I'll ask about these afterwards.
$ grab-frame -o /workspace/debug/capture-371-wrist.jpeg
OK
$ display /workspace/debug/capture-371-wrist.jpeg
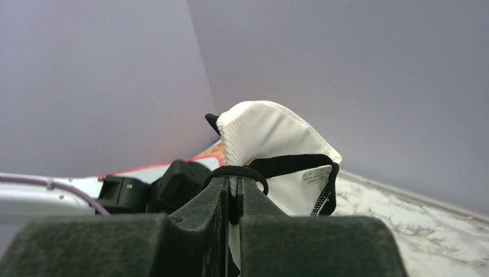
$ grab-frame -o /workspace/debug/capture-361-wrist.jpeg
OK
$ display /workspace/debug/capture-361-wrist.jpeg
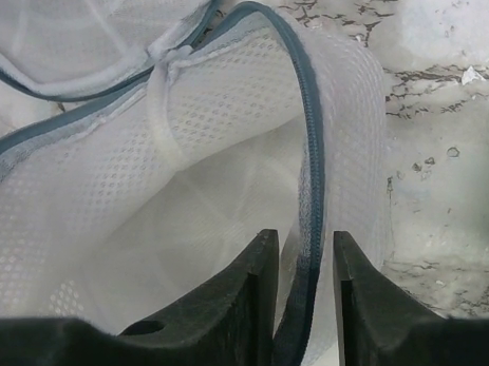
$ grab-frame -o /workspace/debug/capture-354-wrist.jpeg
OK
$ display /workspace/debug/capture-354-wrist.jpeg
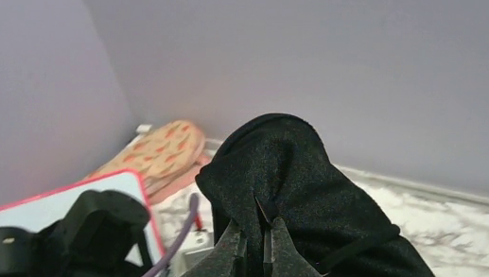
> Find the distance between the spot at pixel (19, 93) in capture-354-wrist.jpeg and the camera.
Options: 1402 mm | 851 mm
851 mm
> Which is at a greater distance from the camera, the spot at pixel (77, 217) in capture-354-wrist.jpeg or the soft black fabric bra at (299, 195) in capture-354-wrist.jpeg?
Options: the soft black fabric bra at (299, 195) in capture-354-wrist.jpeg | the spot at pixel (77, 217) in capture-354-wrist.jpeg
the spot at pixel (77, 217) in capture-354-wrist.jpeg
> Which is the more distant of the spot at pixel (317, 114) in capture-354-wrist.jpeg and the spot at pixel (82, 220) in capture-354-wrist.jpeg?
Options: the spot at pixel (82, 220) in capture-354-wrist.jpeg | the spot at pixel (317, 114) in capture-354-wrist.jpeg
the spot at pixel (317, 114) in capture-354-wrist.jpeg
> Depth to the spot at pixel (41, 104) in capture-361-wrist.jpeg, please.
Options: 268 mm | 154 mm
268 mm
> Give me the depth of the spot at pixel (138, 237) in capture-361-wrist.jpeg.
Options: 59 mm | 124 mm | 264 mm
264 mm
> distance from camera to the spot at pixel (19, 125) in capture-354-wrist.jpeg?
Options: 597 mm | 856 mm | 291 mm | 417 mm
856 mm
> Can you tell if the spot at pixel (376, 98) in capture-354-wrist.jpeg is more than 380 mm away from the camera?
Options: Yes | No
Yes
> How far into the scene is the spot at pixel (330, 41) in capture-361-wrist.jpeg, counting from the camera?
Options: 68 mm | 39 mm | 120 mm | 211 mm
211 mm
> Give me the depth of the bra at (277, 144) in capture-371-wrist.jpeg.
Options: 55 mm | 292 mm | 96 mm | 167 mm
167 mm
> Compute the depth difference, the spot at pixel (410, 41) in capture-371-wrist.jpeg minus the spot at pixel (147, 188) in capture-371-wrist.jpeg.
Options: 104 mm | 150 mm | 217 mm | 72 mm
150 mm
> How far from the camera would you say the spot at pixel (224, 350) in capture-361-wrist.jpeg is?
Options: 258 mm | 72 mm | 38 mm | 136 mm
72 mm
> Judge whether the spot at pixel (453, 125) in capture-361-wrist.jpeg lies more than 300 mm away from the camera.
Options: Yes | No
No
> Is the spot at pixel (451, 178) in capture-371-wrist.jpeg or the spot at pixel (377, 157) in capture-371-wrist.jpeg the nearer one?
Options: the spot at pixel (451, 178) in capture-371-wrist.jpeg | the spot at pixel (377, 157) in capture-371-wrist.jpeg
the spot at pixel (451, 178) in capture-371-wrist.jpeg
